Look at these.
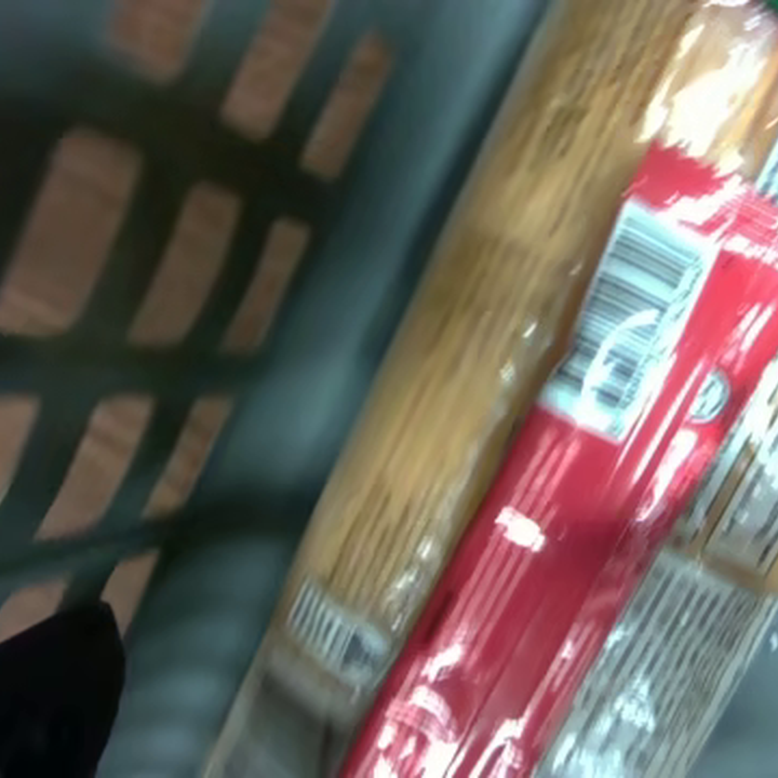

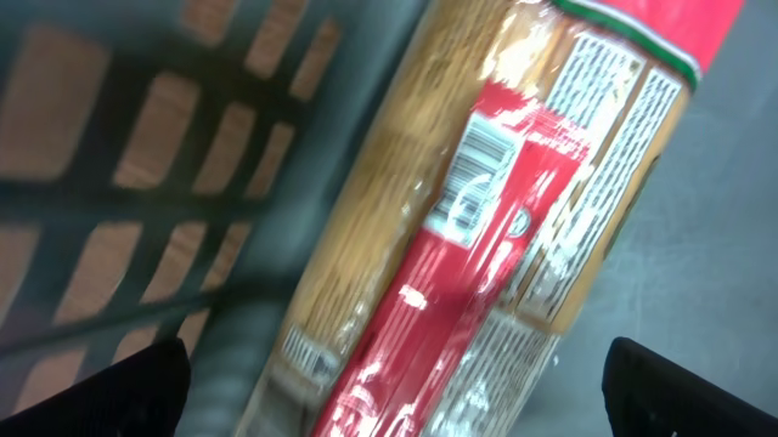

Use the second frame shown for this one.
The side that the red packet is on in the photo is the right.
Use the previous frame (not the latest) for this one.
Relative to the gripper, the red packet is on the right.
